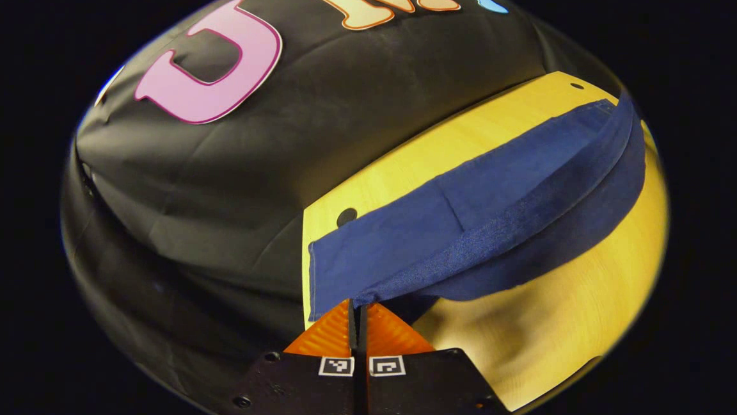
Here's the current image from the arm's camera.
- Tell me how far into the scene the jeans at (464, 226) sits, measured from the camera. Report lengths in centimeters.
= 28.2
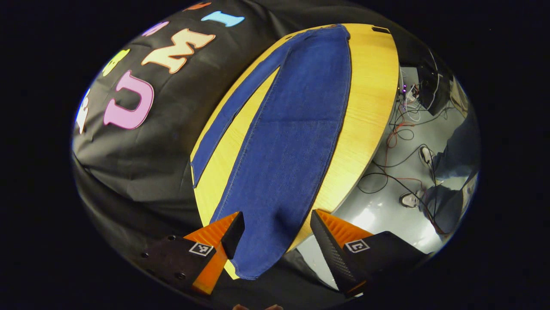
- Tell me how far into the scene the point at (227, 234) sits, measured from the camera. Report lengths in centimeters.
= 9.0
